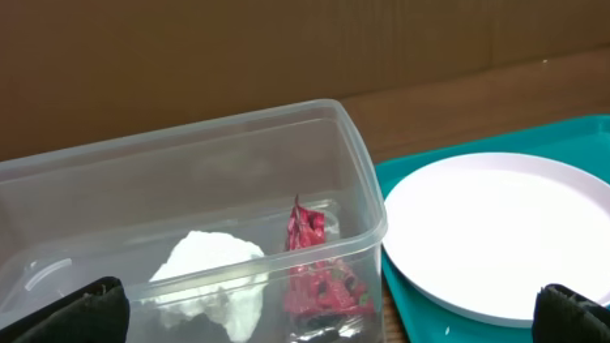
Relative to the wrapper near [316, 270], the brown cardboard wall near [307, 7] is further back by 33.7 centimeters.
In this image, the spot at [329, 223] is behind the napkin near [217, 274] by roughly 16.9 centimeters.
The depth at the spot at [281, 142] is 36.2 centimeters.
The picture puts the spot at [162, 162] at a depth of 36.6 centimeters.
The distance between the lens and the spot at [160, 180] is 37.5 centimeters.
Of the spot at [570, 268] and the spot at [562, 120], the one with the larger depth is the spot at [562, 120].
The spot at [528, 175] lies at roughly 36.5 centimeters from the camera.
